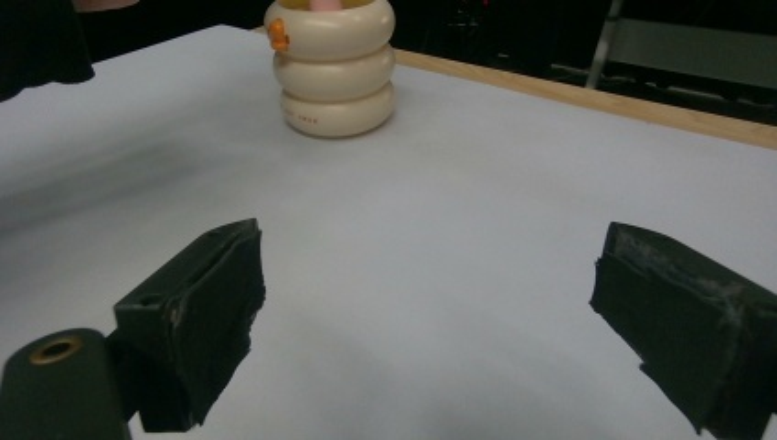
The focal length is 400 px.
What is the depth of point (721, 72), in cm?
133.4
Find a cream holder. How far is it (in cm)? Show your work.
Position in the image: (332, 63)
Edge pixels: (273, 68), (393, 68)
Size in the image = 393 - 273 = 120 px
Real size ≈ 9.5 cm
Distance = focal length · real size / size in the image = 400 · 9.5 / 120 = 31.7 cm
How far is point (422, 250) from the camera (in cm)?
23.9
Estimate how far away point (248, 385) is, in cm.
17.9
